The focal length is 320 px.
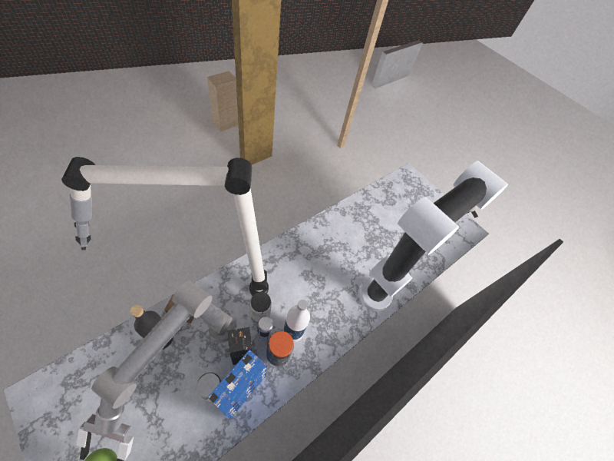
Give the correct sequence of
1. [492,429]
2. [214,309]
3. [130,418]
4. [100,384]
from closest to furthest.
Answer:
[100,384]
[214,309]
[130,418]
[492,429]

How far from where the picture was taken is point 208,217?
7.221ft

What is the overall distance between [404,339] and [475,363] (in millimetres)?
434

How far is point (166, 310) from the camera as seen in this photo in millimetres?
1141

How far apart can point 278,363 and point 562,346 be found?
76.76 inches

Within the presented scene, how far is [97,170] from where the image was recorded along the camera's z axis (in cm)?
77.4

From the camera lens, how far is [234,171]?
0.711 m

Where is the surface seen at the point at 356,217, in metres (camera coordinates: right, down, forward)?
(0.238, -0.061, 1.561)

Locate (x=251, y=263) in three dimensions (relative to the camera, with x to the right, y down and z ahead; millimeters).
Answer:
(-182, 107, 1062)

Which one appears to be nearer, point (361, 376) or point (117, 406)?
point (117, 406)

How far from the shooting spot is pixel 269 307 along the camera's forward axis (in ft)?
3.751

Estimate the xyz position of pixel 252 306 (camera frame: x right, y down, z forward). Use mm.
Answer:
(-187, 263, 1119)

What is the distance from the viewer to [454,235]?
1.583 m

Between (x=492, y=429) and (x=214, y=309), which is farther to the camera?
(x=492, y=429)

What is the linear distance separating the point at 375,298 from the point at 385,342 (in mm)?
755

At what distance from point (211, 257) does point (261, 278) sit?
0.980 metres

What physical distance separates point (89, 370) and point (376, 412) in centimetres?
94.7

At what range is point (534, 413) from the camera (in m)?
1.795

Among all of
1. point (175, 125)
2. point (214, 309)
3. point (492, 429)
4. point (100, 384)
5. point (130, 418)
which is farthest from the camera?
point (175, 125)

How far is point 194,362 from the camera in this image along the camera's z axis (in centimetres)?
112.6

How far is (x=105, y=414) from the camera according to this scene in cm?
76.4

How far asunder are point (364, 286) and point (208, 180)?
82.5 cm

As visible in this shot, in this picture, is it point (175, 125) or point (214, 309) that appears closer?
point (214, 309)
